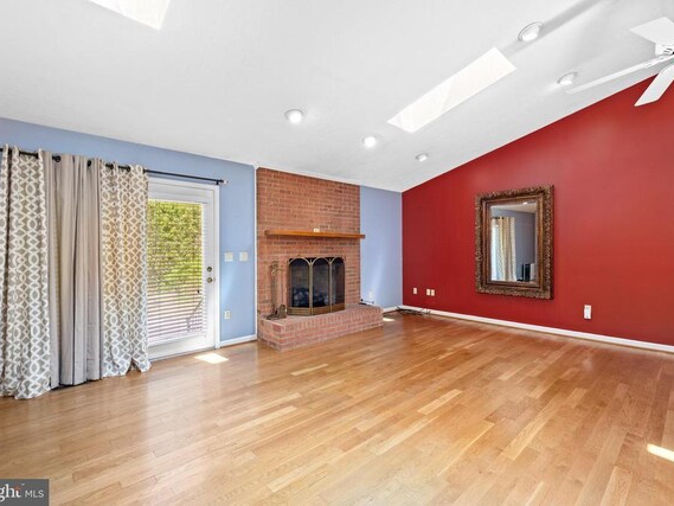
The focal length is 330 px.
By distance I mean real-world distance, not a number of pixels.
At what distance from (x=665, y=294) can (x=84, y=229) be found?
5953mm

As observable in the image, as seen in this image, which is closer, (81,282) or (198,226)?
(81,282)

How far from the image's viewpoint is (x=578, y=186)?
4158mm

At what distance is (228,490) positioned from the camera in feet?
5.41

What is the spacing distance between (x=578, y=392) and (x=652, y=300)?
200cm

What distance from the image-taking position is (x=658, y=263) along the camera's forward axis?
143 inches

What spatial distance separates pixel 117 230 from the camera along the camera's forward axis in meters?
3.24

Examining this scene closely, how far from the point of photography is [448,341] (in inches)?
161

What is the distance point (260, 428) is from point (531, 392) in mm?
2131

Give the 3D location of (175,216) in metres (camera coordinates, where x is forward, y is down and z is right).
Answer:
(3.68, -0.40, -1.76)

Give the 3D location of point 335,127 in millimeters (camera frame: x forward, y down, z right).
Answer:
(3662, -1384, -9)

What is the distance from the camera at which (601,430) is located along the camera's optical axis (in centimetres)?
208

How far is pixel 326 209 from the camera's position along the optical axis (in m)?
5.11

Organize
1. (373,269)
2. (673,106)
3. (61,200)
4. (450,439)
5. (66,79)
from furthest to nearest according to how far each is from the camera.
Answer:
(373,269), (673,106), (61,200), (66,79), (450,439)

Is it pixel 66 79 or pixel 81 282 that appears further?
pixel 81 282

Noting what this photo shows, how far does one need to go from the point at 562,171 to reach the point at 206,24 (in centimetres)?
437

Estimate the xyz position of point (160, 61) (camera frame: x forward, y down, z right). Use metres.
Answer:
(2.42, -1.38, -1.27)

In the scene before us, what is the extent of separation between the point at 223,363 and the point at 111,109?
2.55 meters

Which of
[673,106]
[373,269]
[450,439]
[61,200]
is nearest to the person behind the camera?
[450,439]

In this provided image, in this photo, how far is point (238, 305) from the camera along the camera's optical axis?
419cm

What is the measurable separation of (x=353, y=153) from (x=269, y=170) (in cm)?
114

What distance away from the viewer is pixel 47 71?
7.88ft
